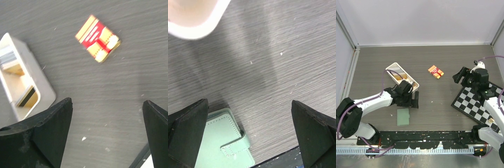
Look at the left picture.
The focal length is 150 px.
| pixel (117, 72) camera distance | 12.7 inches |
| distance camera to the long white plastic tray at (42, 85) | 16.2 inches |
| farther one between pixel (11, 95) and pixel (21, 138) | Pixel (11, 95) |
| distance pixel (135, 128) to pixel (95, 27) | 9.5 inches |
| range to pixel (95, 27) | 13.9 inches |
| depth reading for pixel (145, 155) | 9.8 inches |
